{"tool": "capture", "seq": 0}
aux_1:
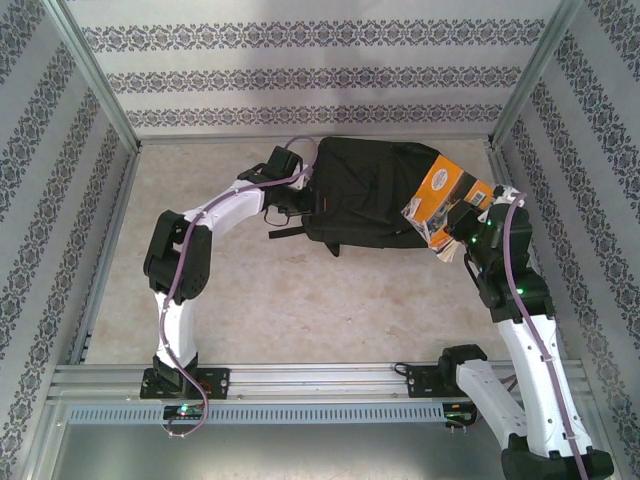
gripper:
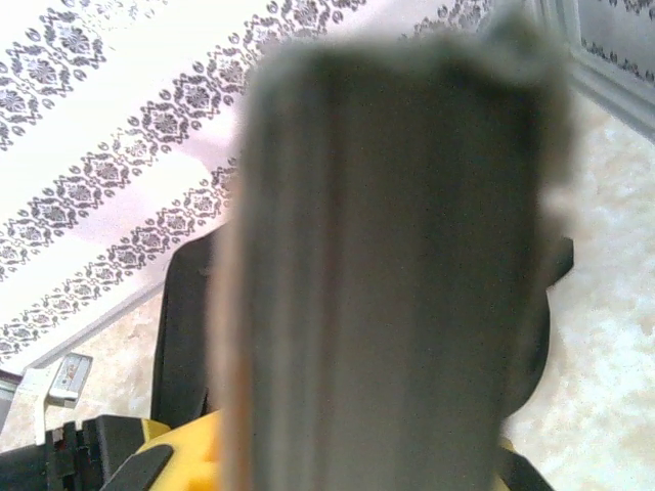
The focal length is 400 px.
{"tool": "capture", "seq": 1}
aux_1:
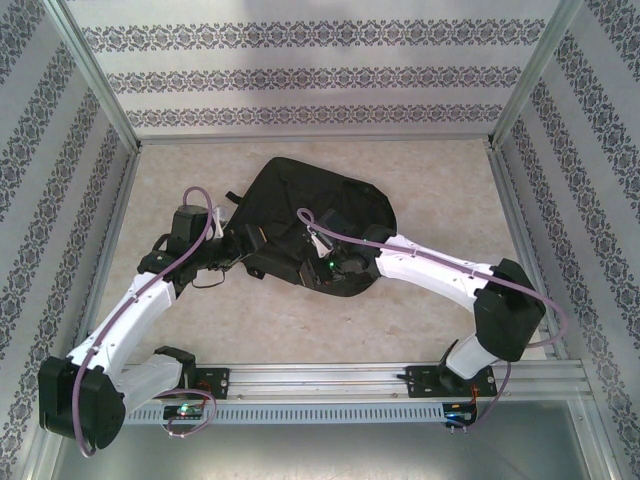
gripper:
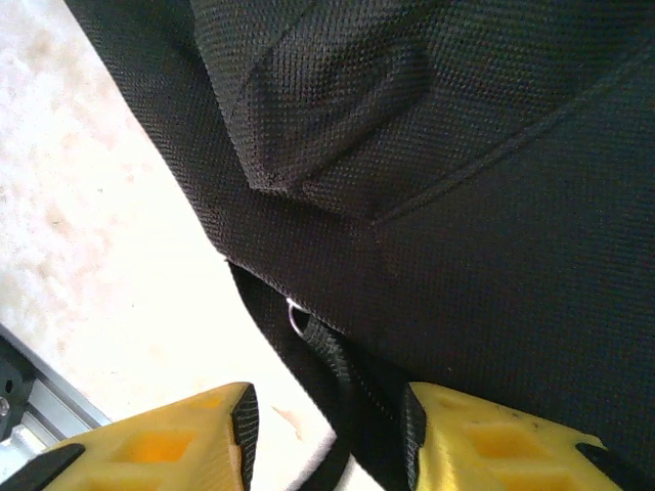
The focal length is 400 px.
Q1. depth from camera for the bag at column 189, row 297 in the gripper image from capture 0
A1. Somewhere near 47.5 cm.

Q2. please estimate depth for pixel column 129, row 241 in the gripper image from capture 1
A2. Its depth is about 24.6 cm.

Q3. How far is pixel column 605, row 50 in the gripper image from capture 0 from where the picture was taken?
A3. I'd say 50.5 cm.

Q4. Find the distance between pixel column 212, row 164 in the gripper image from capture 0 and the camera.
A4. It's roughly 61.3 cm from the lens.

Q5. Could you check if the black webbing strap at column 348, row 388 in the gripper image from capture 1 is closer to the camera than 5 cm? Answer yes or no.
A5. no

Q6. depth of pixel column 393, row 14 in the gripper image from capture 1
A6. It's roughly 7.5 cm from the lens.

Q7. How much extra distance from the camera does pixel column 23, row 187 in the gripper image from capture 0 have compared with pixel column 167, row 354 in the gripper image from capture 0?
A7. by 12.6 cm

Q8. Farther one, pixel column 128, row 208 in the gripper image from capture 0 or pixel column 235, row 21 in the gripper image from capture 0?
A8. pixel column 128, row 208 in the gripper image from capture 0

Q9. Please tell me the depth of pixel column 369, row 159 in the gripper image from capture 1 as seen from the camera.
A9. Pixel column 369, row 159 in the gripper image from capture 1 sits about 8.6 cm away.

